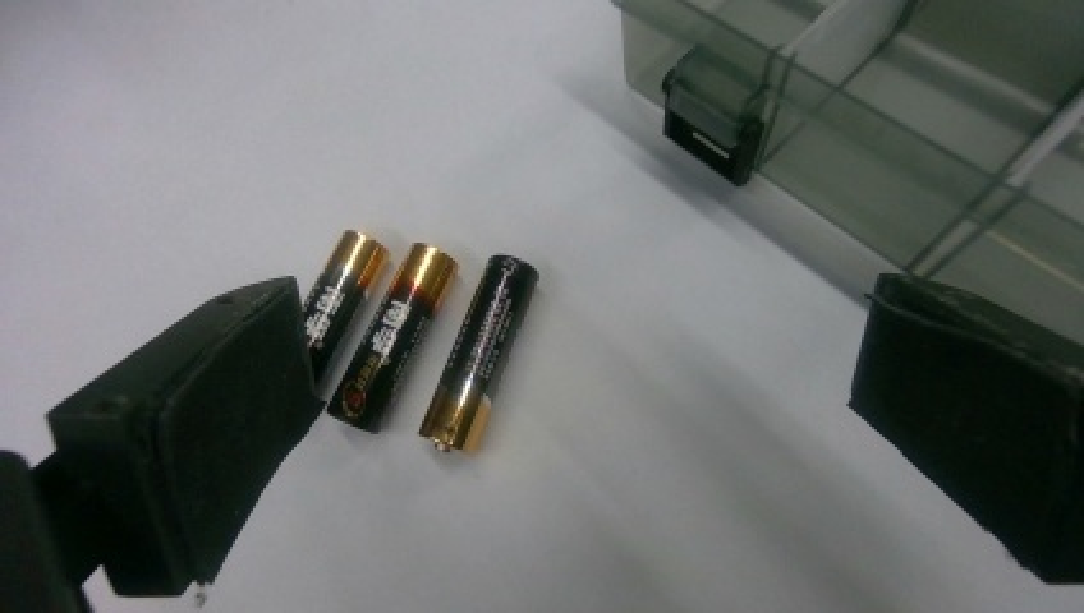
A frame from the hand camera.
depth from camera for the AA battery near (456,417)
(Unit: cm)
13.0
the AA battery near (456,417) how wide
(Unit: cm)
1.2
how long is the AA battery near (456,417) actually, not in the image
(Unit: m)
0.049
